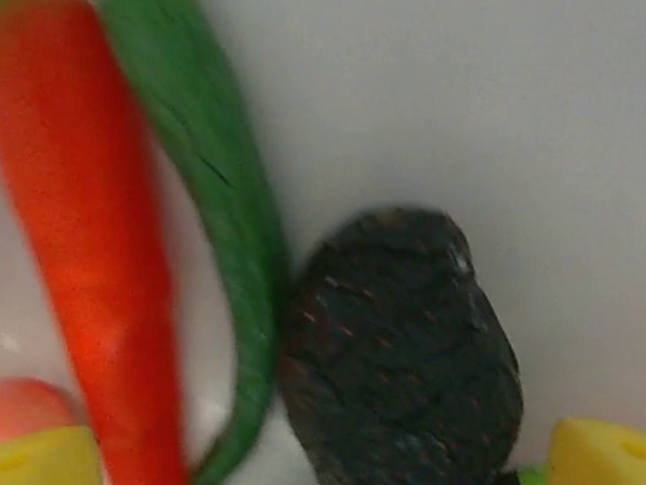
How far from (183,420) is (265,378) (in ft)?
0.130

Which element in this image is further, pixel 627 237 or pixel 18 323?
pixel 18 323

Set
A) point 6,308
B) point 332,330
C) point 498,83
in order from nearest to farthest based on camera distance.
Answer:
point 332,330 < point 498,83 < point 6,308

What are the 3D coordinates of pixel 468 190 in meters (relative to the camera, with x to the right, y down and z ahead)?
(0.041, -0.015, 0.190)

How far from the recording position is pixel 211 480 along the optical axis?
8.10 inches

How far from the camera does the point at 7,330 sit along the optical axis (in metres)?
0.219

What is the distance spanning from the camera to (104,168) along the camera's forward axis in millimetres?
175

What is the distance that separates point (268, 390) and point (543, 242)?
0.088 m

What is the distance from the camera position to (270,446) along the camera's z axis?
0.704 feet

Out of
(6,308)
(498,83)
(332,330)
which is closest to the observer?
(332,330)

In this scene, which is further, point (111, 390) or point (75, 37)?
point (111, 390)

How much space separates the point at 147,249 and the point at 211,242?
20 mm

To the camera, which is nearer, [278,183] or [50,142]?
[50,142]

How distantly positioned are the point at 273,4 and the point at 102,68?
0.050 m

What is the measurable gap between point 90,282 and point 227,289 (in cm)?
3.6

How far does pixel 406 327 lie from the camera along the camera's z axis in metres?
0.153

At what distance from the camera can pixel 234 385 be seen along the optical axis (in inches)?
7.55

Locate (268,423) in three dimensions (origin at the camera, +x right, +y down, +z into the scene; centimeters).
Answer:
(-1.7, 5.6, 21.3)

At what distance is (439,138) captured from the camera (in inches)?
7.40

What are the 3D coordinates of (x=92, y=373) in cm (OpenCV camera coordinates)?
(-6.4, 3.6, 18.8)

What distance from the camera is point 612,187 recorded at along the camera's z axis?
18.5 cm

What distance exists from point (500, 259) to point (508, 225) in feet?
0.034

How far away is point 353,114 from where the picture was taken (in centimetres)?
18.9
